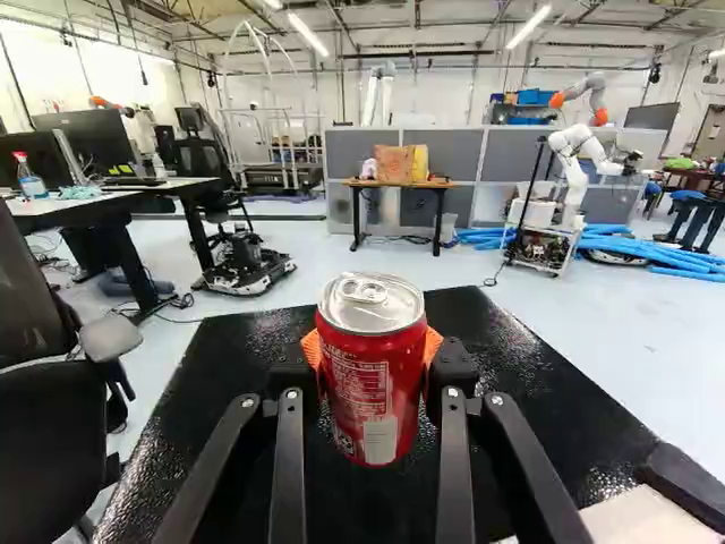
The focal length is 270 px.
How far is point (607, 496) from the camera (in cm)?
19.8
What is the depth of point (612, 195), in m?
2.933
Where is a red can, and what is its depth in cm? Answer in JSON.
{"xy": [389, 329], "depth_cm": 11.5}
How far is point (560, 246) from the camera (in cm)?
238.1
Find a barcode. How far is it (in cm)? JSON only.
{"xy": [378, 433], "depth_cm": 14.5}
